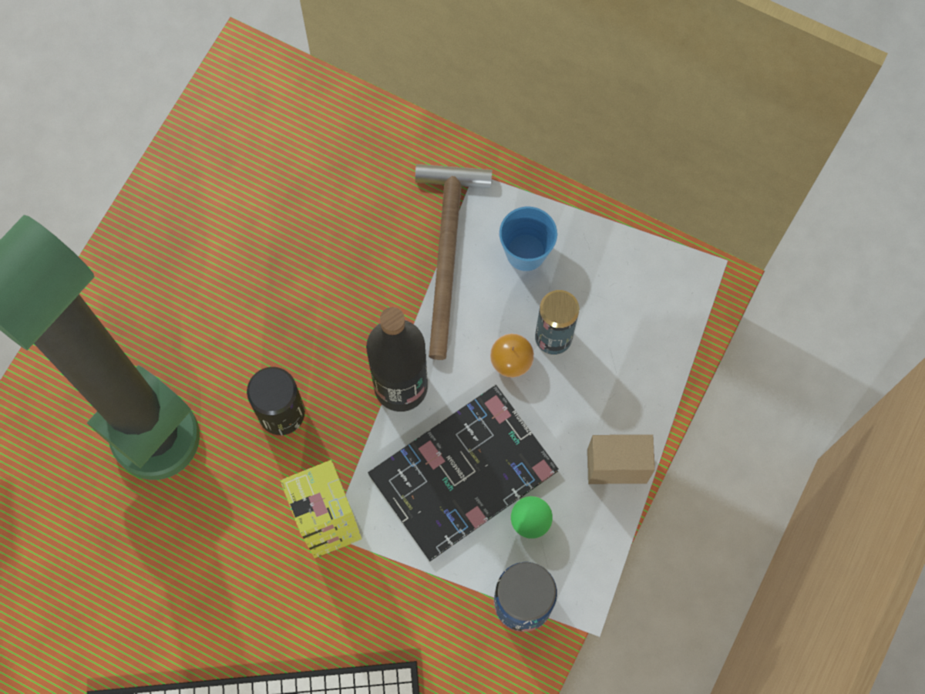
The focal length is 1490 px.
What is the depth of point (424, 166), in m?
2.16
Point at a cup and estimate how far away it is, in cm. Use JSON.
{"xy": [527, 237], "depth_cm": 215.2}
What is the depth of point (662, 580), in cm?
274.6
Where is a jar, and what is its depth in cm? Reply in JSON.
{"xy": [525, 596], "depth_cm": 189.4}
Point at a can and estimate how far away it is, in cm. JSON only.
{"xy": [276, 400], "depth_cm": 195.8}
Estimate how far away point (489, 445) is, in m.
2.05
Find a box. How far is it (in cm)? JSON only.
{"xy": [620, 459], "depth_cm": 197.0}
